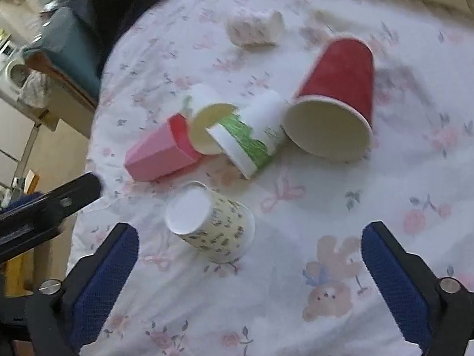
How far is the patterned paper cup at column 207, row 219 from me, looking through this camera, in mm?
Roughly 244 mm.
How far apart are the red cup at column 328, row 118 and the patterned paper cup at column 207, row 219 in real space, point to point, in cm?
I'd say 13.8 cm.
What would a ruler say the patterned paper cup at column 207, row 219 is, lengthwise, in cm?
It comes to about 9.0 cm.
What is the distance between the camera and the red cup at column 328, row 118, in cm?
Estimated at 25.5 cm.
